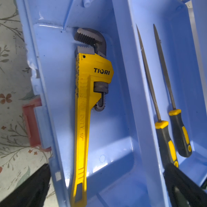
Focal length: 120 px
[request] Must the end effector translate rightward to align with the pipe wrench at x=85, y=114?
[reply] No
[request] What is the depth gap between the gripper fingertips and the pipe wrench at x=85, y=114, along the approach direction only?
[reply] 3.4 in
